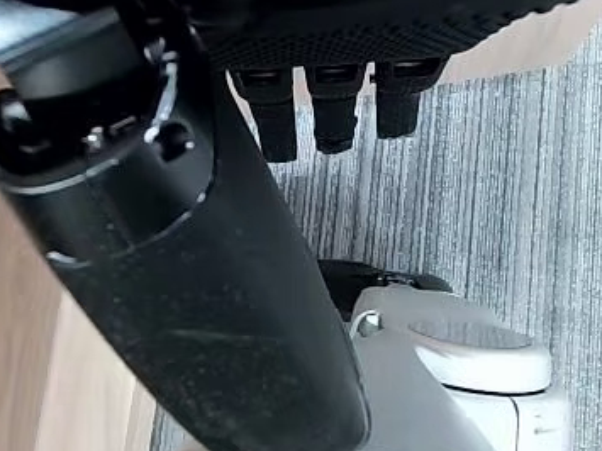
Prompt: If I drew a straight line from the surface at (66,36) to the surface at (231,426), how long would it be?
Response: That's roughly 7 cm.

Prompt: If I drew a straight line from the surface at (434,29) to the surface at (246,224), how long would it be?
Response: That's roughly 4 cm.

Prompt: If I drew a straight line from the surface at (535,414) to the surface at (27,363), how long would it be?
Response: That's roughly 51 cm.

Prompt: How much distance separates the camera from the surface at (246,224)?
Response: I'd say 7 cm.

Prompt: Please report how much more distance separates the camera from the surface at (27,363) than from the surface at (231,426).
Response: Just about 47 cm.

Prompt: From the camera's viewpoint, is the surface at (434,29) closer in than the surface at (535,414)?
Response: Yes.

